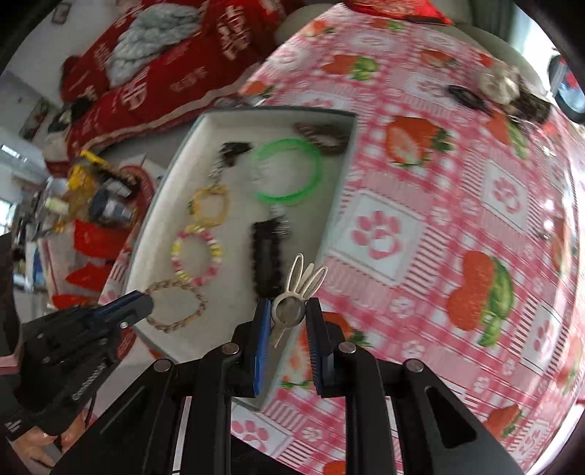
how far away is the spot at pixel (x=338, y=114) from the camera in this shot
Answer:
Its depth is about 19.9 cm.
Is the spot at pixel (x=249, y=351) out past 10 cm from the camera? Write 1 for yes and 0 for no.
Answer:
0
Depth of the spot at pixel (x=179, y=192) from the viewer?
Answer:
I'd estimate 27.0 cm.
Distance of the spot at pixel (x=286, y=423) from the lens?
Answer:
Approximately 17.5 cm.
